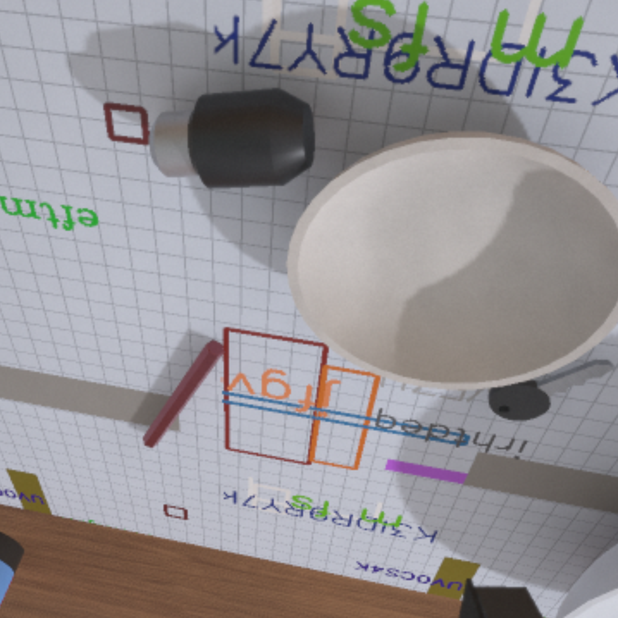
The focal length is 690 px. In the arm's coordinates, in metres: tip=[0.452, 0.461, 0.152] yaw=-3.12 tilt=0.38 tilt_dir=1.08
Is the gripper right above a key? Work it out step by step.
Key: at (541, 391)
Spot straight below the gripper: (310, 151)
Error right in the picture ≈ 0.084 m
Error up in the picture ≈ -0.081 m
Picture right, in the arm's axes = (cos(yaw), sin(yaw)) = (cos(-3.12), sin(-3.12)) = (-1.000, -0.022)
Picture up, in the arm's axes = (-sin(yaw), cos(yaw)) = (0.022, -1.000)
Move = error right × picture right + error up × picture up = 0.084 × (-1.000, -0.022) + (-0.081) × (0.022, -1.000) = (-0.086, 0.079) m
New position = tip + move = (0.452, 0.461) + (-0.086, 0.079) = (0.366, 0.540) m
Distance to move = √((-0.086)² + 0.079²) = 0.117 m
Lined up (within 0.02 m)? 0.117 ≥ 0.02, so no
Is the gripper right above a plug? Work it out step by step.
Plug: at (236, 140)
Spot straight below the gripper: (310, 151)
Error right in the picture ≈ -0.015 m
Error up in the picture ≈ 0.015 m
Picture right, in the arm's axes = (cos(yaw), sin(yaw)) = (cos(-3.12), sin(-3.12)) = (-1.000, -0.022)
Picture up, in the arm's axes = (-sin(yaw), cos(yaw)) = (0.022, -1.000)
Move = error right × picture right + error up × picture up = -0.015 × (-1.000, -0.022) + 0.015 × (0.022, -1.000) = (0.015, -0.015) m
New position = tip + move = (0.452, 0.461) + (0.015, -0.015) = (0.467, 0.446) m
Distance to move = √(0.015² + (-0.015)²) = 0.021 m
Lined up (within 0.02 m)? 0.021 ≥ 0.02, so no
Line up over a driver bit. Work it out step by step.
Driver bit: at (183, 393)
Spot straight below the gripper: (310, 151)
Error right in the picture ≈ -0.042 m
Error up in the picture ≈ -0.111 m
Picture right, in the arm's axes = (cos(yaw), sin(yaw)) = (cos(-3.12), sin(-3.12)) = (-1.000, -0.022)
Picture up, in the arm's axes = (-sin(yaw), cos(yaw)) = (0.022, -1.000)
Move = error right × picture right + error up × picture up = -0.042 × (-1.000, -0.022) + (-0.111) × (0.022, -1.000) = (0.040, 0.112) m
New position = tip + move = (0.452, 0.461) + (0.040, 0.112) = (0.492, 0.573) m
Distance to move = √(0.040² + 0.112²) = 0.119 m
Lined up already (within 0.02 m)? 0.119 ≥ 0.02, so no
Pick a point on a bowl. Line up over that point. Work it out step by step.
Bowl: at (463, 260)
Spot straight below the gripper: (310, 151)
Error right in the picture ≈ 0.047 m
Error up in the picture ≈ -0.028 m
Picture right, in the arm's axes = (cos(yaw), sin(yaw)) = (cos(-3.12), sin(-3.12)) = (-1.000, -0.022)
Picture up, in the arm's axes = (-sin(yaw), cos(yaw)) = (0.022, -1.000)
Move = error right × picture right + error up × picture up = 0.047 × (-1.000, -0.022) + (-0.028) × (0.022, -1.000) = (-0.048, 0.027) m
New position = tip + move = (0.452, 0.461) + (-0.048, 0.027) = (0.404, 0.488) m
Distance to move = √((-0.048)² + 0.027²) = 0.055 m
Lined up already (within 0.02 m)? 0.055 ≥ 0.02, so no
